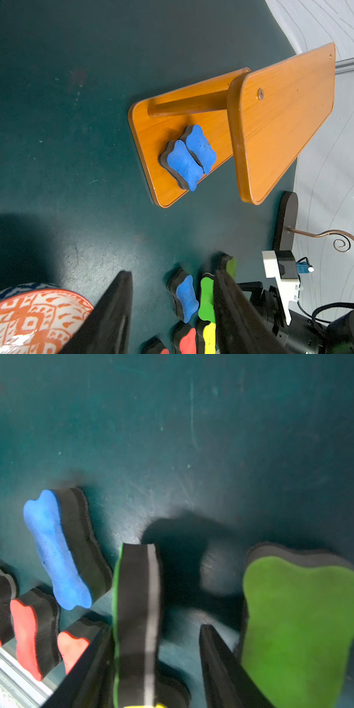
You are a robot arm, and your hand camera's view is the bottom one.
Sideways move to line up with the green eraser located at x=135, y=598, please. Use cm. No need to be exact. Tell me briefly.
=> Around 1 centimeter left.
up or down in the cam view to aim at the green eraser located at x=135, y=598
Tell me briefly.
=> The gripper should go up.
